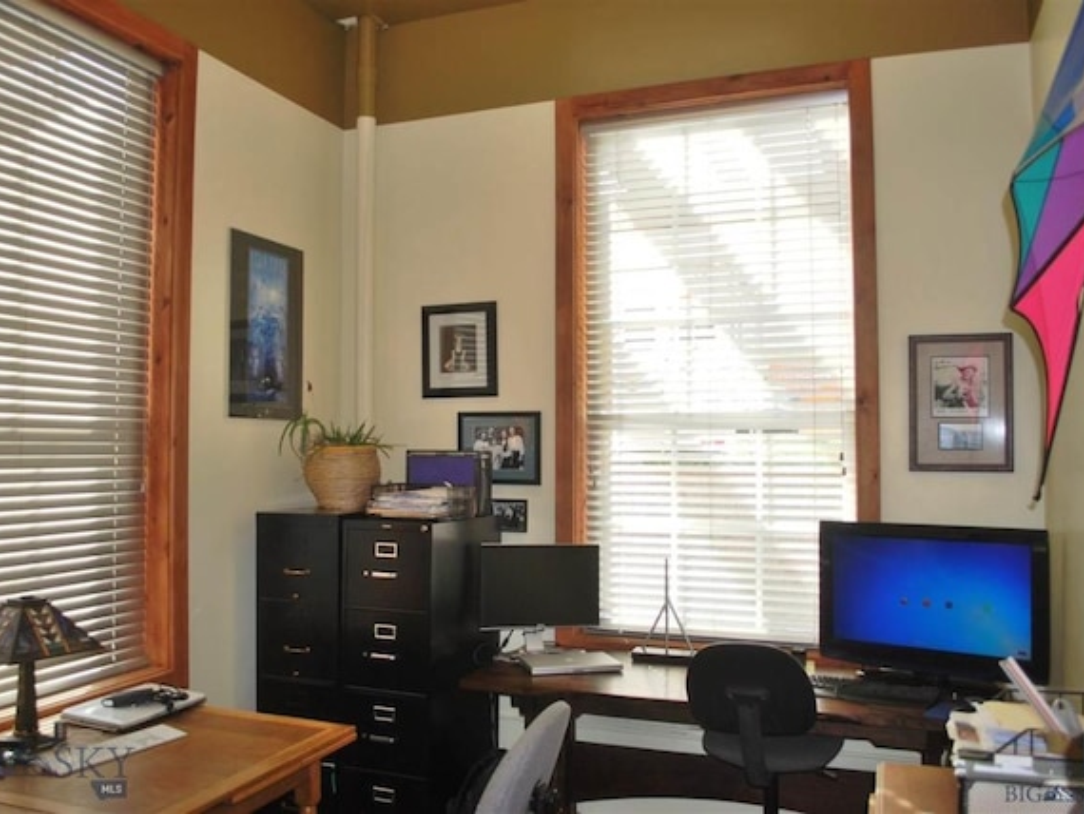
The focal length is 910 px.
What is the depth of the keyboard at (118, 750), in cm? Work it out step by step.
Edge pixels: (35, 766), (186, 733)
Physical size ≈ 37.3 cm
Size in pixels = √((186 − 35)² + (766 − 733)²) = 155 px
Depth = focal length × physical size ÷ size in pixels = 910 × 37.3 ÷ 155 = 219.0 cm
